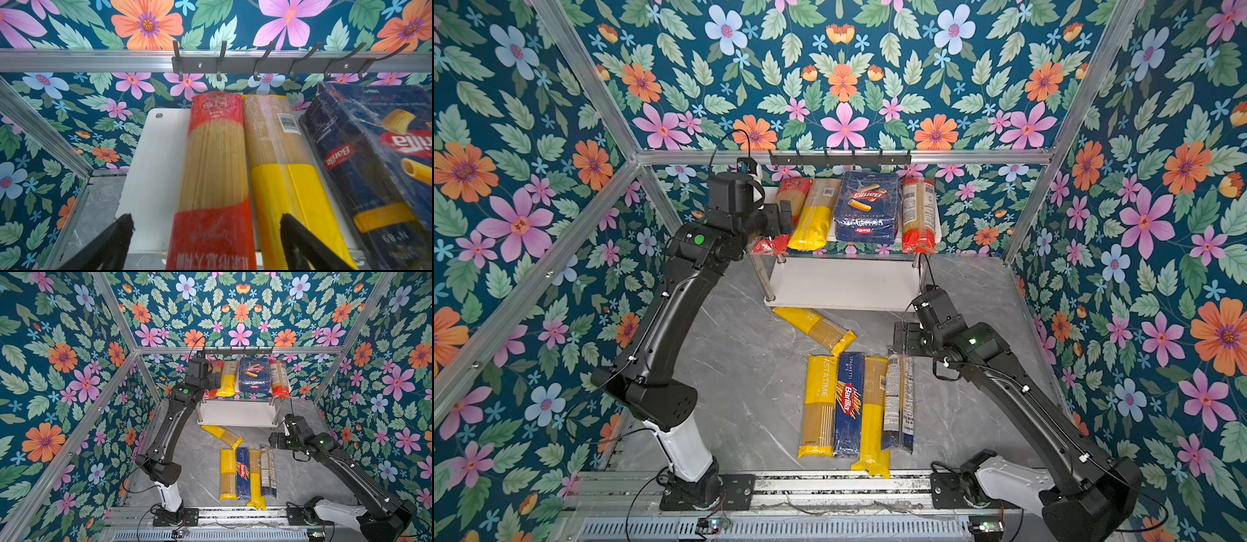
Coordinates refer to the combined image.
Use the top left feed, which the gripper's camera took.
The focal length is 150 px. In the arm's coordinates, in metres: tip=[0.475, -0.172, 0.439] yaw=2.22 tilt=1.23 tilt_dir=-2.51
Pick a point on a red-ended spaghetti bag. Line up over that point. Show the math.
Red-ended spaghetti bag: pixel (213, 163)
Where the gripper would land: (204, 240)
Gap right in the image ~ 0.010 m
Gap up in the image ~ 0.066 m
Image right, in the arm's axes = (cos(yaw), sin(yaw)) = (cos(2.22), sin(2.22)) = (-0.605, 0.797)
Image up, in the arm's axes = (-sin(yaw), cos(yaw)) = (-0.797, -0.605)
Move = gap right * image right + gap up * image up = 0.010 * (-0.605, 0.797) + 0.066 * (-0.797, -0.605) = (-0.059, -0.032) m
Goal = tip + move = (0.475, -0.172) + (-0.059, -0.032) = (0.416, -0.204) m
Distance to move = sqrt((-0.059)**2 + (-0.032)**2) = 0.067 m
Lined up before moving (within 0.02 m)? 0.067 >= 0.02, so no
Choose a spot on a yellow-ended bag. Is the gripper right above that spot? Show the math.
Yellow-ended bag: pixel (275, 152)
Where the gripper would land: (204, 240)
Gap right in the image ~ 0.087 m
Gap up in the image ~ 0.085 m
Image right, in the arm's axes = (cos(yaw), sin(yaw)) = (cos(2.22), sin(2.22)) = (-0.605, 0.797)
Image up, in the arm's axes = (-sin(yaw), cos(yaw)) = (-0.797, -0.605)
Move = gap right * image right + gap up * image up = 0.087 * (-0.605, 0.797) + 0.085 * (-0.797, -0.605) = (-0.120, 0.018) m
Goal = tip + move = (0.475, -0.172) + (-0.120, 0.018) = (0.355, -0.154) m
Distance to move = sqrt((-0.120)**2 + 0.018**2) = 0.121 m
Lined up (within 0.02 m)? 0.121 >= 0.02, so no
